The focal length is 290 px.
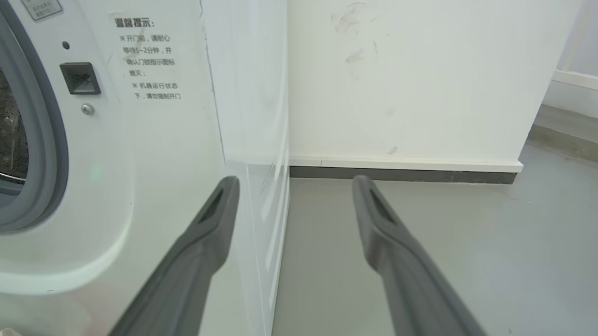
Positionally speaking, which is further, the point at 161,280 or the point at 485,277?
the point at 485,277

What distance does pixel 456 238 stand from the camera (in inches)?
28.21

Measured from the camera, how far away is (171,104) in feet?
0.595

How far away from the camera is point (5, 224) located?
28.7cm

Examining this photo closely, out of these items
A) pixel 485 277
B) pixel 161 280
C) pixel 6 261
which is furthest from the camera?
pixel 485 277

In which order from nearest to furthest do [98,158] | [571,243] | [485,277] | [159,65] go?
[159,65]
[98,158]
[485,277]
[571,243]

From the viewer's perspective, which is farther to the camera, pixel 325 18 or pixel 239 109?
pixel 325 18

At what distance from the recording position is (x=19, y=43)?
0.612 feet

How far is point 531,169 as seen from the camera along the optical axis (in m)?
0.965

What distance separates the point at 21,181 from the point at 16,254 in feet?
0.338

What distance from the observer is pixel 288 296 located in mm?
591

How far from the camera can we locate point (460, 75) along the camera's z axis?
743mm

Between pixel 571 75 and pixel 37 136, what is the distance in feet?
5.318

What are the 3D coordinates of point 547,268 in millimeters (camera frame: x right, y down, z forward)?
(551, 223, 635)

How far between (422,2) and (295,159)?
52.0cm

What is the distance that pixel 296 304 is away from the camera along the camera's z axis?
577mm

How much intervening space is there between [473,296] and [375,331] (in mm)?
222

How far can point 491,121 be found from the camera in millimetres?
798

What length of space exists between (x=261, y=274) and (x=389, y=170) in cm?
61.9

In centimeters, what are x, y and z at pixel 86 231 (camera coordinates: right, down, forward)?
(-21.5, 6.5, 28.5)

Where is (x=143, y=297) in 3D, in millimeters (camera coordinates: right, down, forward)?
(-36, 30, 65)

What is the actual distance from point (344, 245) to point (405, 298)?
2.161 ft

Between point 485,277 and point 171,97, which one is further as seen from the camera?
point 485,277
